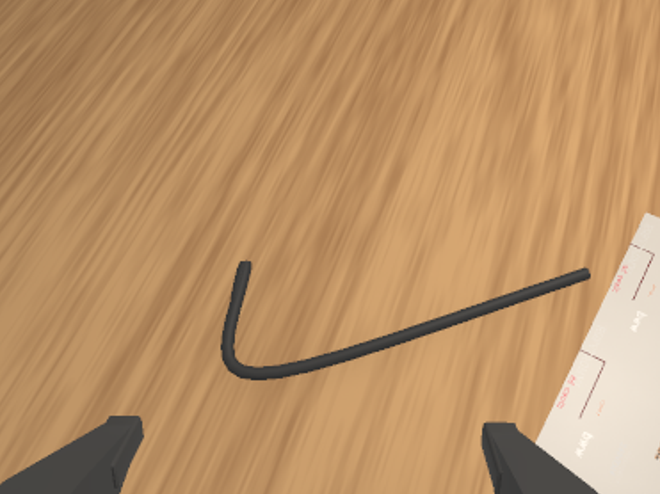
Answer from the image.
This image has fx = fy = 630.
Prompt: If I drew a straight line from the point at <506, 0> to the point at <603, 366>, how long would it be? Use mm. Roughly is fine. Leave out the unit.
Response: 287

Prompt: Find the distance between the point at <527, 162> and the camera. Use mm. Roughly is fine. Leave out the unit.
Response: 377

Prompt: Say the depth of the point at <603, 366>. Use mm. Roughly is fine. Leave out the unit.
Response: 303

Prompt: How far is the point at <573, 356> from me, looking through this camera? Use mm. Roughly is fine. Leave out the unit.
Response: 307

